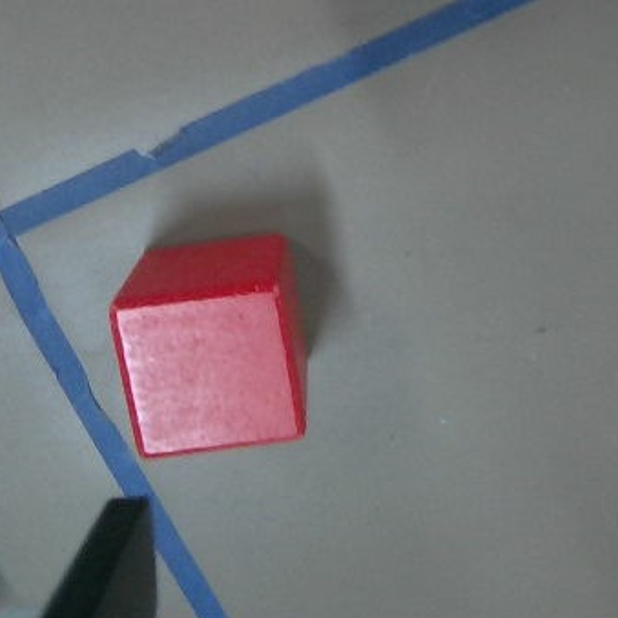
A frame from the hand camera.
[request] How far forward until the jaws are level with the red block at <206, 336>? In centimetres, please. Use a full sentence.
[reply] The approach depth from the fingertips to the red block at <206, 336> is about 7.7 centimetres.
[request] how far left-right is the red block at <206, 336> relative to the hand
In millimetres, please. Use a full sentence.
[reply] The lateral shift required before the jaws line up with the red block at <206, 336> is 50 millimetres to the left.
